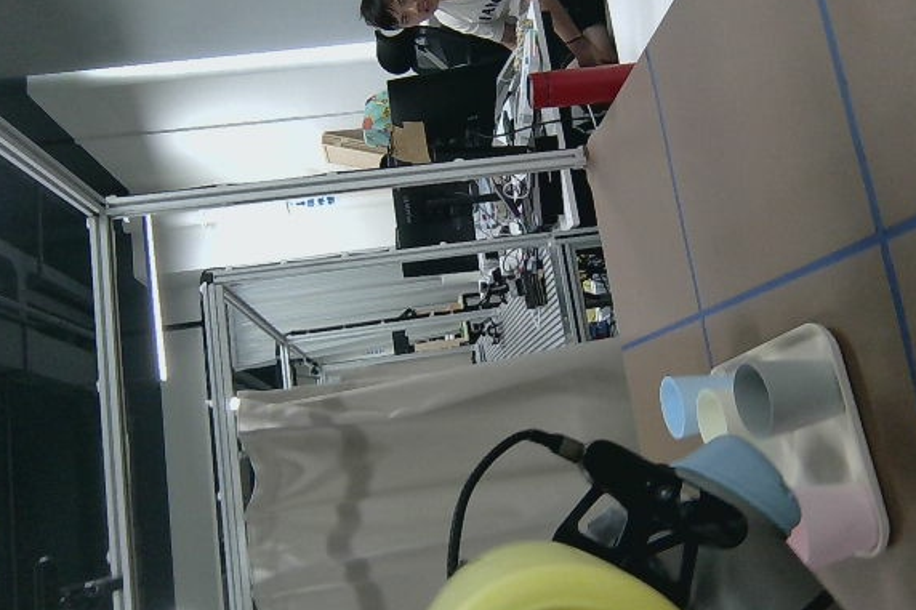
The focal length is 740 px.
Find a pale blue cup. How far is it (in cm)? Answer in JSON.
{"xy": [679, 389], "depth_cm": 89.6}
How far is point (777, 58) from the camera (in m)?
0.747
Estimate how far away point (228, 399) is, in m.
1.884
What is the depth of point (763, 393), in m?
0.728
